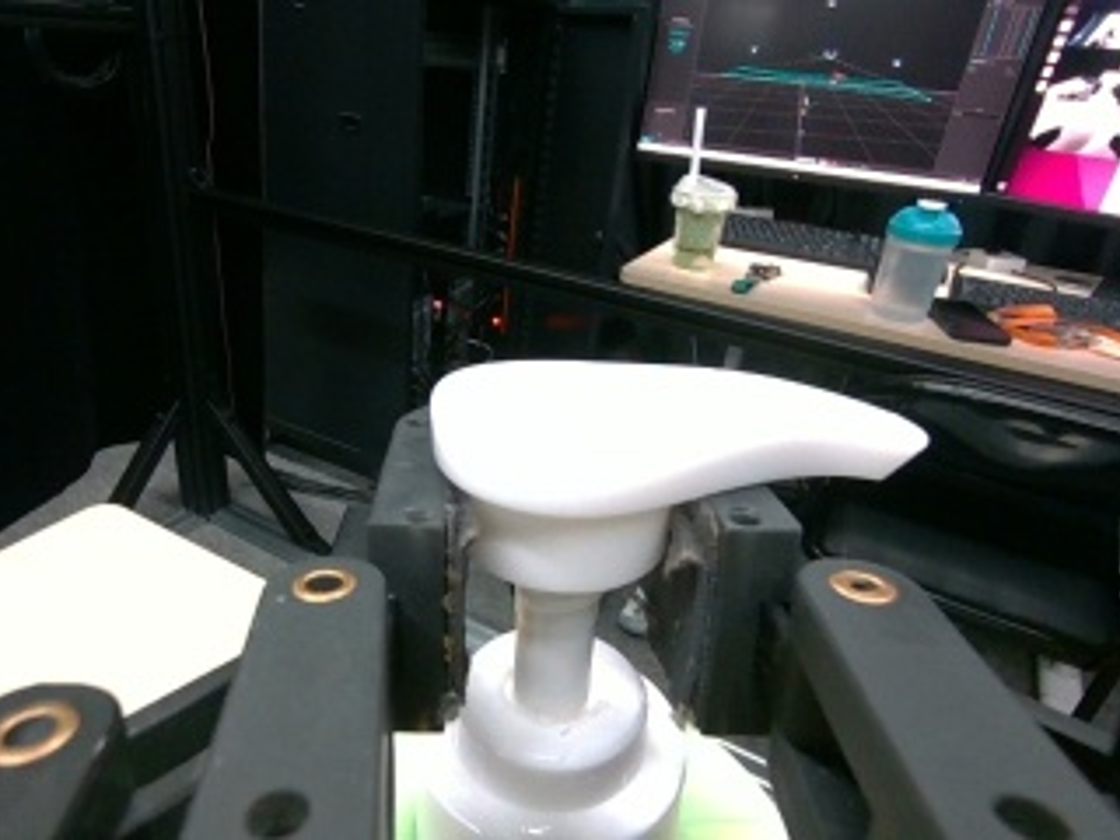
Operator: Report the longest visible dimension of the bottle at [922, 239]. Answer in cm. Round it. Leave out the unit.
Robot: 16
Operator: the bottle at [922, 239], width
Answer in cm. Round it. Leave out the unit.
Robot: 8
